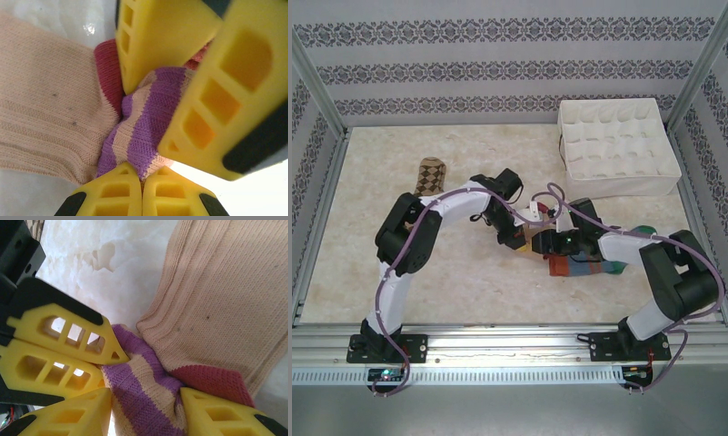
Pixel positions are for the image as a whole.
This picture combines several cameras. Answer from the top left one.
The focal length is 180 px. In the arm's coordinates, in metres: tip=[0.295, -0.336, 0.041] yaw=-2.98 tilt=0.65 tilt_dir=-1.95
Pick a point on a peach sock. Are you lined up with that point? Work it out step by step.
Peach sock: pixel (45, 99)
Going straight down, the gripper lands at: (128, 164)
Offset right in the picture ≈ -0.051 m
Offset up in the picture ≈ 0.040 m
Picture right, in the arm's axes = (cos(yaw), sin(yaw)) = (cos(-2.98), sin(-2.98)) = (-0.987, -0.161)
Picture up, in the arm's axes = (-sin(yaw), cos(yaw)) = (0.161, -0.987)
Move = offset right * picture right + offset up * picture up = -0.051 * (-0.987, -0.161) + 0.040 * (0.161, -0.987) = (0.057, -0.031) m
Target = tip + move = (0.295, -0.336) + (0.057, -0.031) = (0.352, -0.367) m
Distance to move = sqrt(0.057^2 + (-0.031)^2) = 0.065 m
Lined up (within 0.02 m)? 0.065 >= 0.02, so no
